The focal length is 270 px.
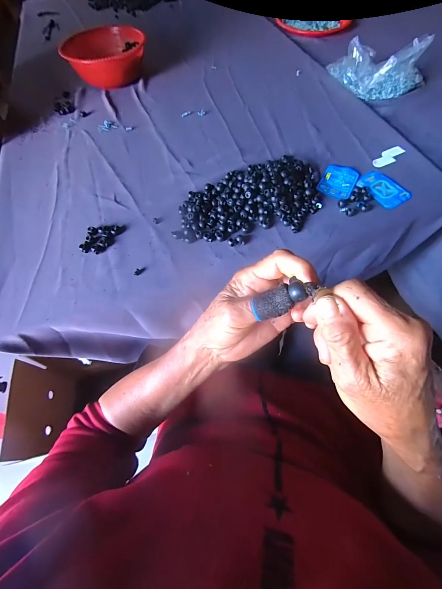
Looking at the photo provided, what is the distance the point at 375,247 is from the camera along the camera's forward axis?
53.0cm

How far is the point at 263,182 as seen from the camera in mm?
500

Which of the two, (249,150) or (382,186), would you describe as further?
(249,150)

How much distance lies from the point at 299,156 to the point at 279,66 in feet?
1.47

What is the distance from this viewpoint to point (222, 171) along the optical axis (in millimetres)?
586

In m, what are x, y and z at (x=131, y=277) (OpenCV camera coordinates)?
(-0.153, -0.030, 0.457)

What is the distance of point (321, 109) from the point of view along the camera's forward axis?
2.205ft

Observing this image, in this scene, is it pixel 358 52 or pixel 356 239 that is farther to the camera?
pixel 358 52

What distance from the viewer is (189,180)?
22.70 inches

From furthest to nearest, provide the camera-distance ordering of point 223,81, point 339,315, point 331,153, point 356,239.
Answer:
point 223,81 → point 331,153 → point 356,239 → point 339,315

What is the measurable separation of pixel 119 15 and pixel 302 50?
2.722 feet

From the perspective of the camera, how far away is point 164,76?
81.9cm

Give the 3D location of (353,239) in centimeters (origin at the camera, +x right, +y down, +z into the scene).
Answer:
(24.9, -10.3, 50.0)

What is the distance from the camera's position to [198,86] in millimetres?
778

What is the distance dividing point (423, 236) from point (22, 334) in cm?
77.1

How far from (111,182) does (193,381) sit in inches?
20.16

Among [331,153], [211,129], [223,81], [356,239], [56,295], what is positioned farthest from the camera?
[223,81]

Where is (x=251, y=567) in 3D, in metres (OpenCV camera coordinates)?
(0.019, 0.171, 0.166)

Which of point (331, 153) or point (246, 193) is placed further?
point (331, 153)

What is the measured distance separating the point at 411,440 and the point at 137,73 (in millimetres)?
1074

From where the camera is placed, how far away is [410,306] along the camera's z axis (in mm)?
712

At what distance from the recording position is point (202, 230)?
1.618 feet
